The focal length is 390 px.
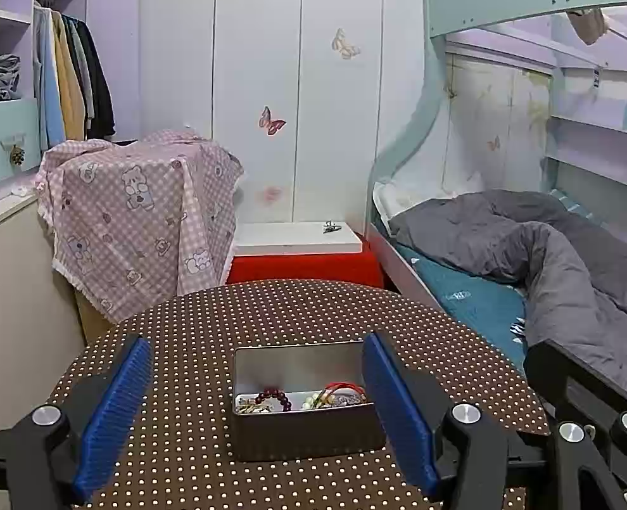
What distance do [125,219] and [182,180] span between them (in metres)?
0.210

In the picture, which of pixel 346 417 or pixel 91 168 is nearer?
pixel 346 417

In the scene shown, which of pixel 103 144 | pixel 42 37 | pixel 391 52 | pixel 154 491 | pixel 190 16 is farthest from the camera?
pixel 391 52

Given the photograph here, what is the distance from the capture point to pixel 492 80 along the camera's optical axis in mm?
1762

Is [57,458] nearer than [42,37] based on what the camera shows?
Yes

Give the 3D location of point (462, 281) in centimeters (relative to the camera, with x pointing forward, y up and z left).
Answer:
(127.2, -9.2, -51.0)

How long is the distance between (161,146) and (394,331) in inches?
41.87

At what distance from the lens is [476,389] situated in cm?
41.4

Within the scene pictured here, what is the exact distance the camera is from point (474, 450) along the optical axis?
2.67 inches

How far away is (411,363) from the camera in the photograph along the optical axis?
46.1cm

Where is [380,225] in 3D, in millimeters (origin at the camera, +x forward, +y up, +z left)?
(1768, 133, -306)

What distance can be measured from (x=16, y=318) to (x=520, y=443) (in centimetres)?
107.6

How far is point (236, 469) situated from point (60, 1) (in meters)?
1.877

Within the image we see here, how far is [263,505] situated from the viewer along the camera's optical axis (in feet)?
0.889

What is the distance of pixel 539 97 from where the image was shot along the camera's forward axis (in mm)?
1834

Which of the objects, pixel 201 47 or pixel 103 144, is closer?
pixel 103 144

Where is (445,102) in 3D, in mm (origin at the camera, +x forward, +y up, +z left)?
(1779, 744, -680)

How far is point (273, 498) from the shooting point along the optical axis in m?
0.279

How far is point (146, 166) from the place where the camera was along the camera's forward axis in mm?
1006

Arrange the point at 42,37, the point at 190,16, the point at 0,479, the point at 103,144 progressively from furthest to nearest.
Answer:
the point at 190,16, the point at 103,144, the point at 42,37, the point at 0,479

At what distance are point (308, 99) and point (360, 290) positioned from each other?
4.304ft

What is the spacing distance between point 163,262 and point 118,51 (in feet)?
3.337

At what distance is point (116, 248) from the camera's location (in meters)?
1.065
